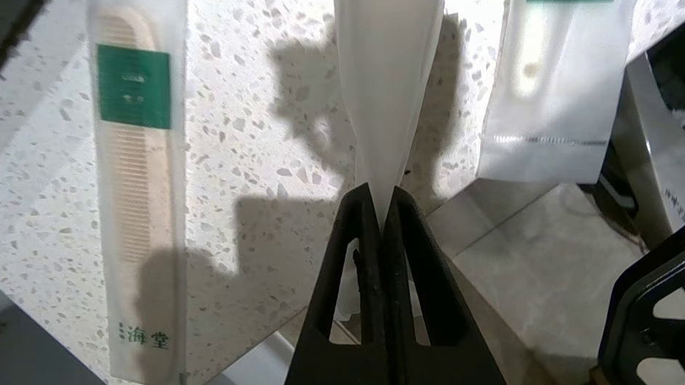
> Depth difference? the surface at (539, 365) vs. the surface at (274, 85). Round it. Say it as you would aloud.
One hundred centimetres
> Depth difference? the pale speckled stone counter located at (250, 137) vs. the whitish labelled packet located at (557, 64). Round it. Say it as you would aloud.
Three centimetres
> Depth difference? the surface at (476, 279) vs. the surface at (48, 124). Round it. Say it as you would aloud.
Ninety-one centimetres
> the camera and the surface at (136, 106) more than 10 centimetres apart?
Yes
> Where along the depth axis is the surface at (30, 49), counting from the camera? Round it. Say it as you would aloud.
Eighteen centimetres
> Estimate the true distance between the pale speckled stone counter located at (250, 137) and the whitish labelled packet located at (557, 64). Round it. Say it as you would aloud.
Eleven centimetres
